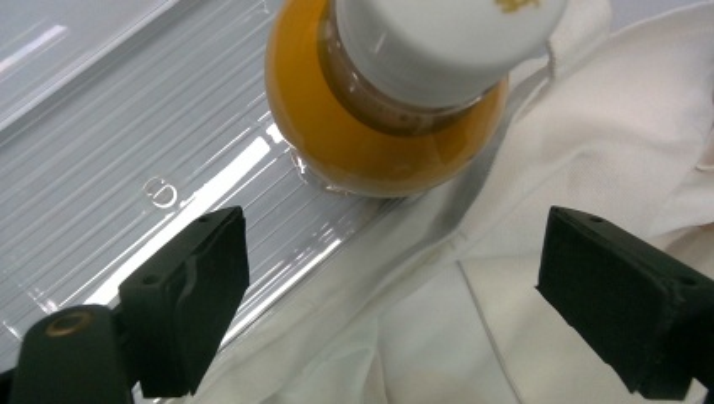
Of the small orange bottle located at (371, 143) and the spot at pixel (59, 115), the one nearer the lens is the small orange bottle located at (371, 143).
